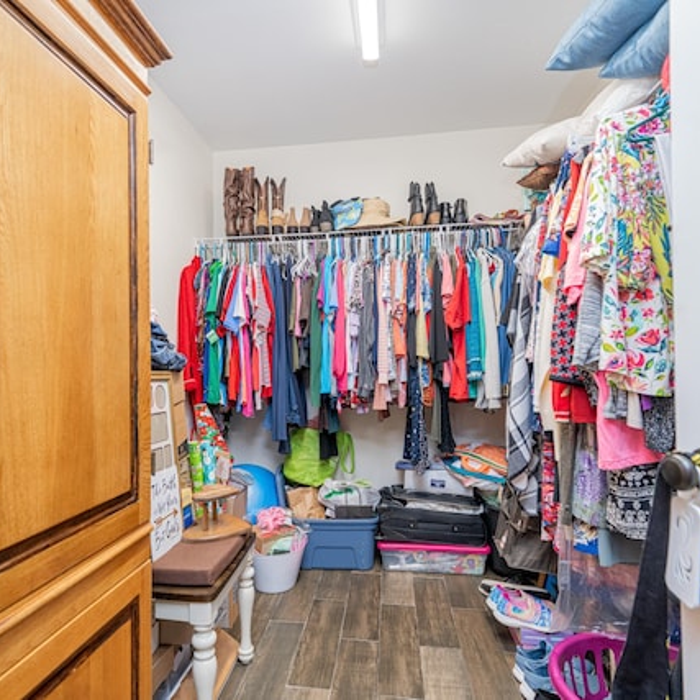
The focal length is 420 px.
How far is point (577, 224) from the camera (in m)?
1.133
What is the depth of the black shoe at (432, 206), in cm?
253.1
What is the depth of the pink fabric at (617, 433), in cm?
105.5
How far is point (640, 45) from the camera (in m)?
1.088
